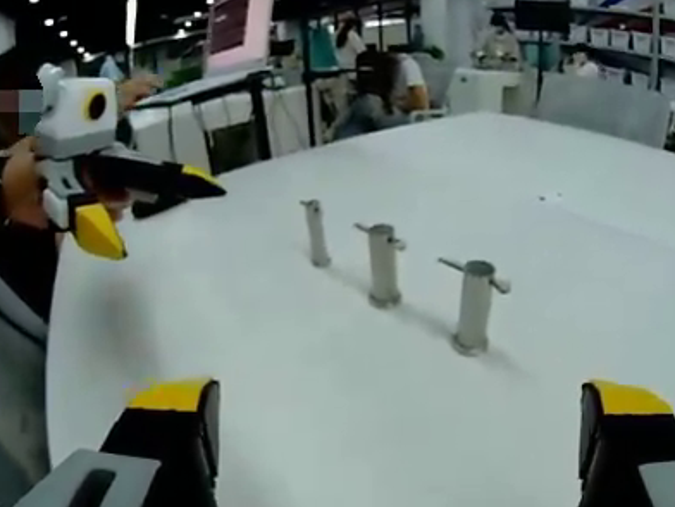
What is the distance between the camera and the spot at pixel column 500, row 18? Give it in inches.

151.4 in

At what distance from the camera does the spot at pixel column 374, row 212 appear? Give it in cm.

44.4 cm

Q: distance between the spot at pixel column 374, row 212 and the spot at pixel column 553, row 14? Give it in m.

3.839 m

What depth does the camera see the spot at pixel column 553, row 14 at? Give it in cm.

263.3 cm

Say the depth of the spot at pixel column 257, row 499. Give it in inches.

6.2 in

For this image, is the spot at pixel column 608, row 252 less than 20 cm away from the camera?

No

